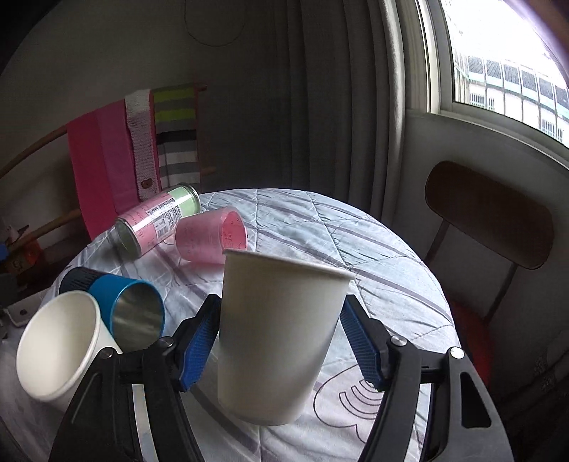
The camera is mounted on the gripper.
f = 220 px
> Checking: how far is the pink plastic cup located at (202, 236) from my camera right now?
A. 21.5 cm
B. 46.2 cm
A
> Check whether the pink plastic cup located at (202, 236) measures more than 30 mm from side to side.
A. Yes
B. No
A
